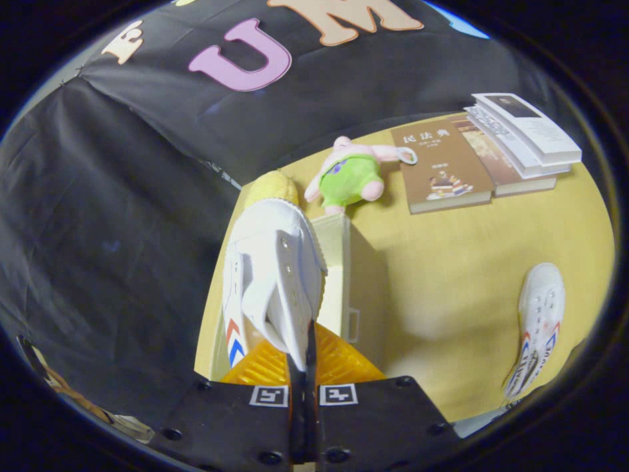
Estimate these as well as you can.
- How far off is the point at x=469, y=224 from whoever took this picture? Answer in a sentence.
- The z-distance from the camera to the point at x=469, y=224 is 0.313 metres.
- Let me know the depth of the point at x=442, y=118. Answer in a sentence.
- From the viewpoint of this photo, the point at x=442, y=118 is 0.432 metres away.
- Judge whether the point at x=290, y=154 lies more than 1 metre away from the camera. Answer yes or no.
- No
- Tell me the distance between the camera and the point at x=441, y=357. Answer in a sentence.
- The camera sees the point at x=441, y=357 at a depth of 0.243 metres.
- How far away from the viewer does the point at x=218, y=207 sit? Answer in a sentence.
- The estimated depth of the point at x=218, y=207 from the camera is 0.940 metres.
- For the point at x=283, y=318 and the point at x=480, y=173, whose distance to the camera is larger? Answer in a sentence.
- Of the pair the point at x=283, y=318 and the point at x=480, y=173, the one farther out is the point at x=480, y=173.
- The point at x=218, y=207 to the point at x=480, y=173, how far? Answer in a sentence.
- A straight line from the point at x=218, y=207 to the point at x=480, y=173 would be 0.988 metres long.
